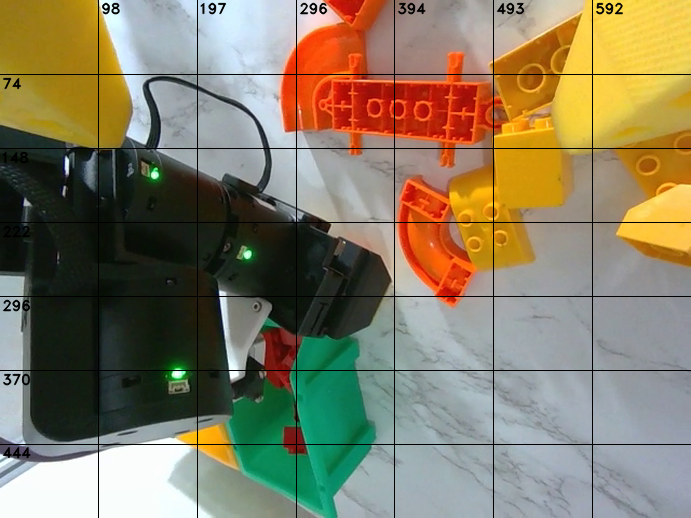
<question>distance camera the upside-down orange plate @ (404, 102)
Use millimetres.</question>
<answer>243</answer>
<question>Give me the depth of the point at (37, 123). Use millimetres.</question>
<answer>80</answer>
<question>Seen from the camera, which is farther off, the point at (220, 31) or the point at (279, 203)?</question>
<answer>point at (220, 31)</answer>
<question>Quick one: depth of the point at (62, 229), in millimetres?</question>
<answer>146</answer>
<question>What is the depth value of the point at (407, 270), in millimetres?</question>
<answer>312</answer>
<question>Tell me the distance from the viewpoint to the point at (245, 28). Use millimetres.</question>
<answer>319</answer>
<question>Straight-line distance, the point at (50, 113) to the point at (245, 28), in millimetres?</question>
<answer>286</answer>
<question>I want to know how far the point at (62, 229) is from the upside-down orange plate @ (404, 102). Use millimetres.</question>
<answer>183</answer>
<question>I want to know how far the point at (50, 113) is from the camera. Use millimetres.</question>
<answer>76</answer>
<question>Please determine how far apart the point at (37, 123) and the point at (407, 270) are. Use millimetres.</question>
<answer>256</answer>
